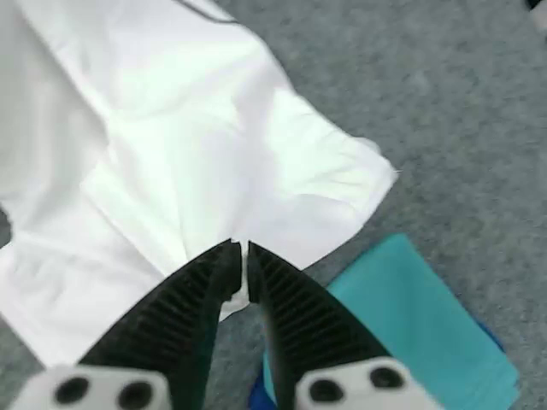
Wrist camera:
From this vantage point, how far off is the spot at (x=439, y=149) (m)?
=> about 0.293 m
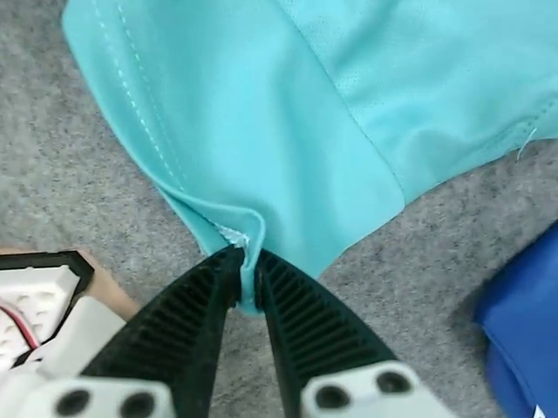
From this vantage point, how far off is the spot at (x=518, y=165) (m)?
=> about 0.184 m
